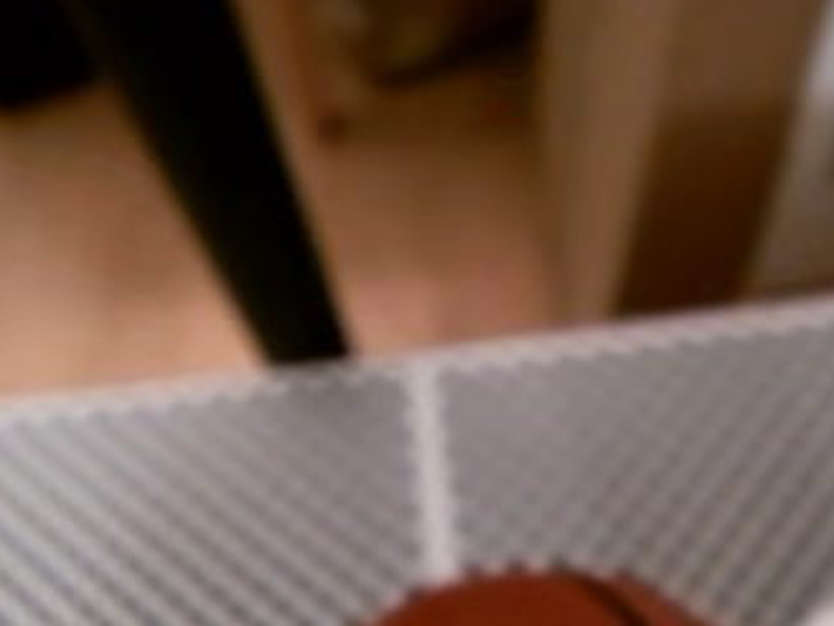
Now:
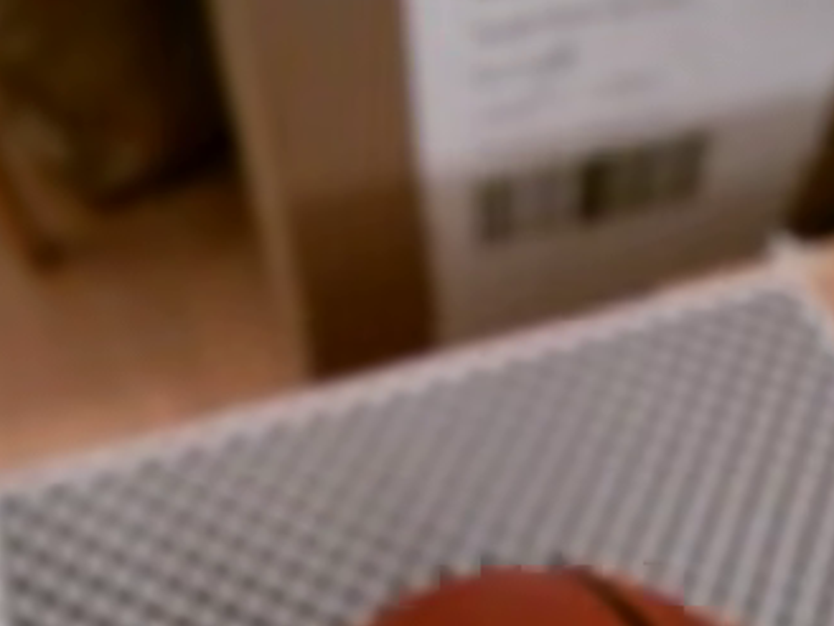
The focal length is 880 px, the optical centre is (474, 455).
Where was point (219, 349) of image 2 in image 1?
[477, 238]
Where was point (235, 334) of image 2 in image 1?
[493, 225]
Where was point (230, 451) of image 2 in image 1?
[637, 358]
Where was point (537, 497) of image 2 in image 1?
out of view
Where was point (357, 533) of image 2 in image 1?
[753, 453]
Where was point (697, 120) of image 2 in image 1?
out of view
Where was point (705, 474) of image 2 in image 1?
out of view
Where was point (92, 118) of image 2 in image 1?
out of view
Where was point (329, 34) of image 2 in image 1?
out of view
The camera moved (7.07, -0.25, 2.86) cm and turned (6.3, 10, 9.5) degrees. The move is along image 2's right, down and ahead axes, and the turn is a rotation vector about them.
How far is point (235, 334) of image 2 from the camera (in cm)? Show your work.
In image 1: (493, 225)
Lens distortion: small
With the camera's turn undone = (493, 225) rotated by (-6.3, -10, -9.5) degrees = (310, 336)
Shift in x = 310 - 235 = 75 px
Pixels from centre = 310 - 474 = -164 px
Depth = (focal length × move right - pixels from centre × move ahead) / shift = (880 × 7.07 - (-164) × 2.86) / 75 = (6221.6 - (-469.04)) / 75 = 6690.64 / 75 = 89.2 cm
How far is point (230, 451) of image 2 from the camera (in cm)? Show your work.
In image 1: (637, 358)
Lens distortion: small
With the camera's turn undone = (637, 358) rotated by (-6.3, -10, -9.5) degrees = (472, 443)
Shift in x = 472 - 230 = 242 px
Pixels from centre = 472 - 474 = -2 px
Depth = (focal length × move right - pixels from centre × move ahead) / shift = (880 × 7.07 - (-2) × 2.86) / 242 = (6221.6 - (-5.72)) / 242 = 6227.32 / 242 = 25.7 cm
